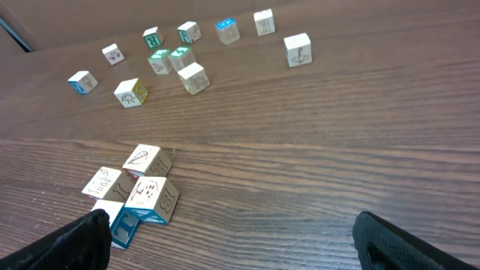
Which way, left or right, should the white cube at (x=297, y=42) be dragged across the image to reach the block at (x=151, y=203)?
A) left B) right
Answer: A) left
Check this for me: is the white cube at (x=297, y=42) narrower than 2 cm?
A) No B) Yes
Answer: A) No
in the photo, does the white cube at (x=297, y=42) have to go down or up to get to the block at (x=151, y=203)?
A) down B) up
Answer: A) down
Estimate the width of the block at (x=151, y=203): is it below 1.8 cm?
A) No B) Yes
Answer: A) No
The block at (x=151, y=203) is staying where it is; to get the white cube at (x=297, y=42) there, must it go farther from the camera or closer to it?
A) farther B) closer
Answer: B) closer
